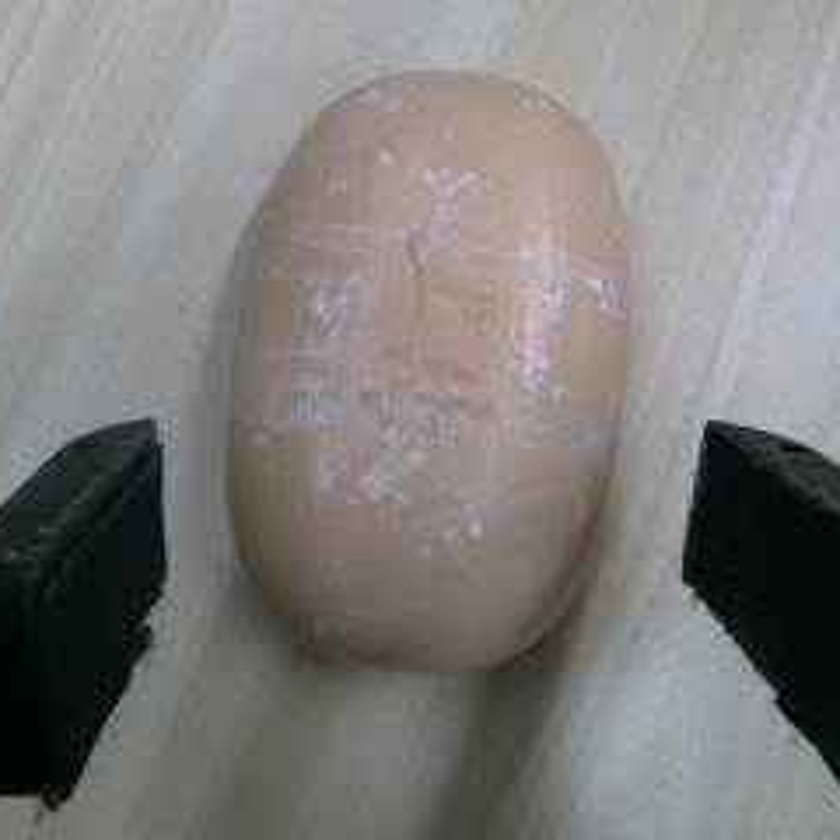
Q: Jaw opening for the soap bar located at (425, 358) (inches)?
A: Just about 2.3 in.
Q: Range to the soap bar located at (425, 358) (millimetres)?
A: The camera is 106 mm from the soap bar located at (425, 358).
